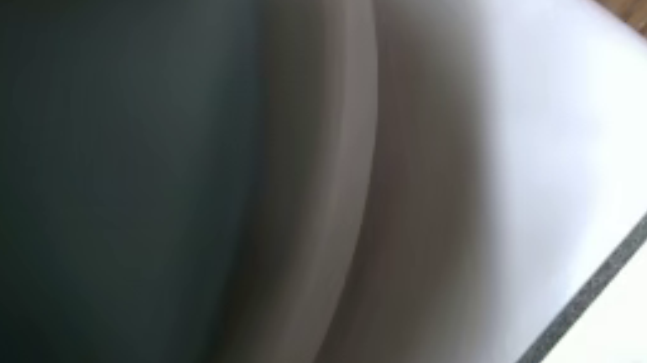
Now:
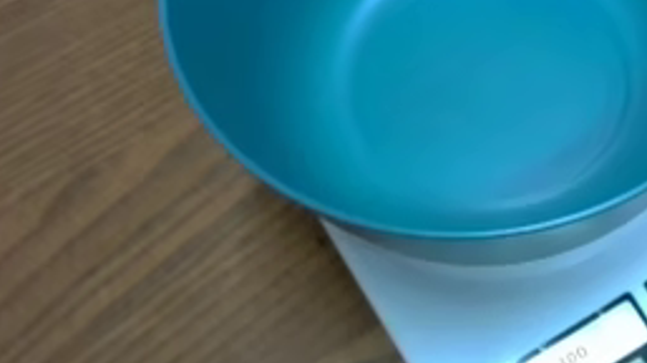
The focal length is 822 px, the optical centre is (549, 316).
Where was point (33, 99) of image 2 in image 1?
out of view
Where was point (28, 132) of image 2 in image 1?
out of view
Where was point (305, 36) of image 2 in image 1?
out of view
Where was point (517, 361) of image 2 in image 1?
out of view
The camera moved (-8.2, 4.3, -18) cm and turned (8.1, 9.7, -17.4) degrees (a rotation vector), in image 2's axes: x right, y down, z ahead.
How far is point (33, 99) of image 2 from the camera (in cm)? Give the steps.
In image 1: out of view, so can't triangulate
Estimated depth ≈ 32.1 cm
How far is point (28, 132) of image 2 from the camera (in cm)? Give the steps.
In image 1: out of view, so can't triangulate
Estimated depth ≈ 31.7 cm
